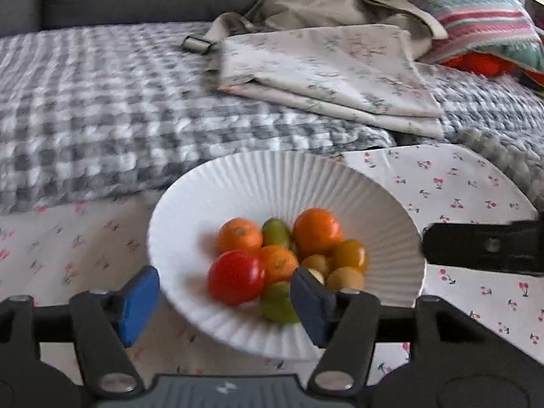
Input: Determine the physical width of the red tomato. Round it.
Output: 4 cm
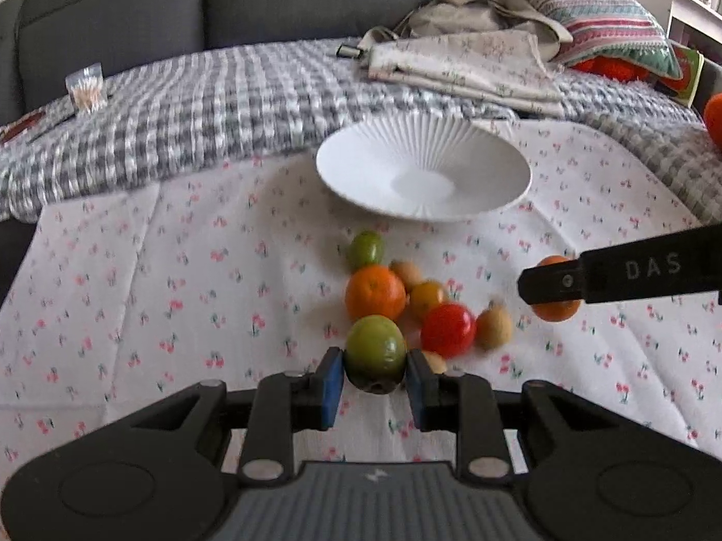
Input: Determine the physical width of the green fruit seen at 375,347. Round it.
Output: 2 cm
